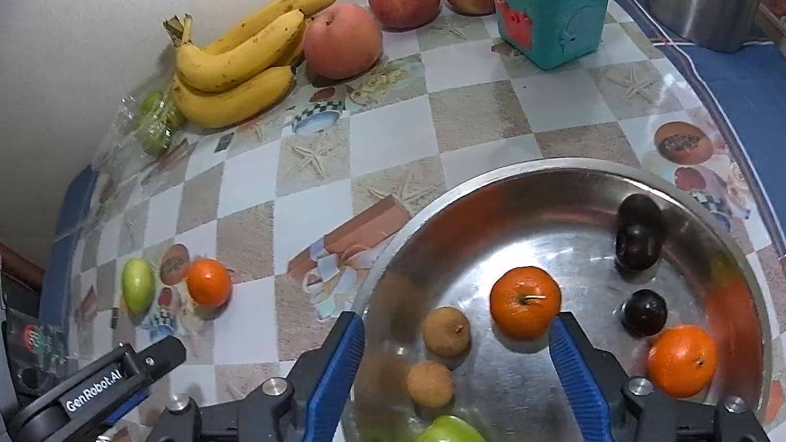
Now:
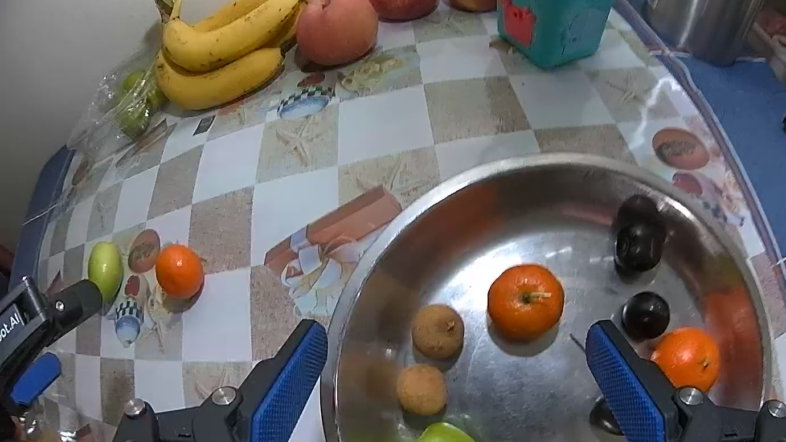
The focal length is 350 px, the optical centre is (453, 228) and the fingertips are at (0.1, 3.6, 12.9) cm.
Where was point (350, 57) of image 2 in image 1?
[358, 70]
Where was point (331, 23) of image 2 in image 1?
[336, 39]
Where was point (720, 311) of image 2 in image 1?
[720, 307]
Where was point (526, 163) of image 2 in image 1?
[523, 169]
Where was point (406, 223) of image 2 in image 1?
[412, 231]
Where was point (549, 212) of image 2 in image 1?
[550, 214]
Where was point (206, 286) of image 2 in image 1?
[234, 295]
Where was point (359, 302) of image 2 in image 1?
[372, 306]
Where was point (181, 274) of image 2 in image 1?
[211, 285]
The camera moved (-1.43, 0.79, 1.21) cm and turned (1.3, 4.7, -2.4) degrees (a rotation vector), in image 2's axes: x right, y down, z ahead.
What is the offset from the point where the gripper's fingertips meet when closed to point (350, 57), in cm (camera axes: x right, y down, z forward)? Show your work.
Same point in image 1: (358, 70)
Lens distortion: too large to triangulate
Depth ~ 26.3 cm
Right of the camera ~ -8.8 cm
Down from the camera ~ -14.6 cm
Offset = (right, down, depth) - fingertips = (-8.8, -14.6, 26.3) - (0.1, 3.6, 12.9) = (-8.9, -18.2, 13.4) cm
If I closed now, would that point be between the fingertips? no
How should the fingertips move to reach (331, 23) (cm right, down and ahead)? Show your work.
Same point in image 1: (336, 39)
Lens distortion: too large to triangulate
Depth ~ 23.1 cm
Right of the camera ~ -9.7 cm
Down from the camera ~ -16.3 cm
Offset = (right, down, depth) - fingertips = (-9.7, -16.3, 23.1) - (0.1, 3.6, 12.9) = (-9.8, -19.9, 10.2) cm
If I closed now, would that point be between the fingertips? no
